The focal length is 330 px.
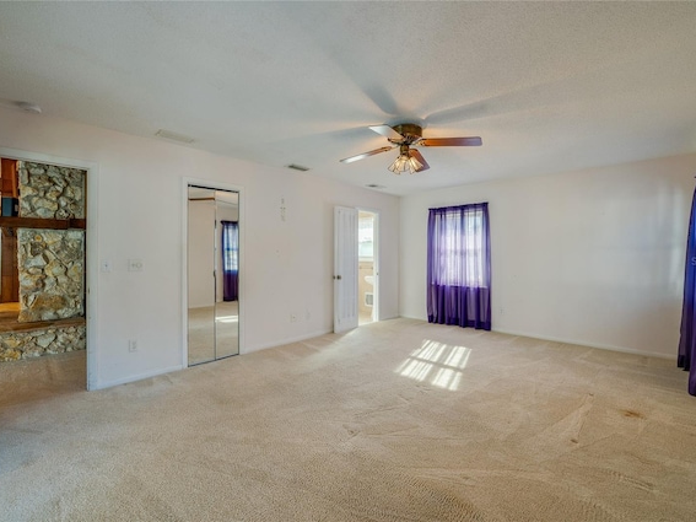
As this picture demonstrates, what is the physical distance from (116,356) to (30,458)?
127 centimetres

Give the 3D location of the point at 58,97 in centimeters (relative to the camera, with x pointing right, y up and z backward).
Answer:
(-226, 127, -256)

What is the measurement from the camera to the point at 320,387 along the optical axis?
3197 millimetres

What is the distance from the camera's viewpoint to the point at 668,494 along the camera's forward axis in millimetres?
1809

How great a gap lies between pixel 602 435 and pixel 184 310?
3918 millimetres

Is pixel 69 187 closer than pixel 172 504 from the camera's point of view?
No

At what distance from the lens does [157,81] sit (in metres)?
2.32

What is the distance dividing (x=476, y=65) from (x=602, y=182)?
3.57 metres

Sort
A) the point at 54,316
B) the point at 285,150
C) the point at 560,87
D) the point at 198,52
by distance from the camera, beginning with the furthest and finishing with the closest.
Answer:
the point at 54,316 → the point at 285,150 → the point at 560,87 → the point at 198,52

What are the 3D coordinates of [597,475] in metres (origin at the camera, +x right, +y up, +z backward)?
(1.44, -1.24, -1.95)

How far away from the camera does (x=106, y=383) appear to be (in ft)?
10.4

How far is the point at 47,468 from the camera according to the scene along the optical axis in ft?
6.45

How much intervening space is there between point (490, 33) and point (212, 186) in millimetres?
3267

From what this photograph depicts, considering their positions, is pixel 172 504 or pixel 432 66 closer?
pixel 172 504

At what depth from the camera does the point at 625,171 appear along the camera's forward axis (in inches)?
173

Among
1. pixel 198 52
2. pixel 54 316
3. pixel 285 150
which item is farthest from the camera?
pixel 54 316

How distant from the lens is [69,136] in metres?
3.02

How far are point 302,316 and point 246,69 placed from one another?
11.5 feet

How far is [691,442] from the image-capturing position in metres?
2.29

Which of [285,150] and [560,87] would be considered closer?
[560,87]

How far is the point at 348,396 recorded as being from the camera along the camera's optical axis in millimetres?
3007

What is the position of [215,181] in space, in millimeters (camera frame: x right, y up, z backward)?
(-1610, 968, -4015)

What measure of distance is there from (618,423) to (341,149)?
11.5 ft
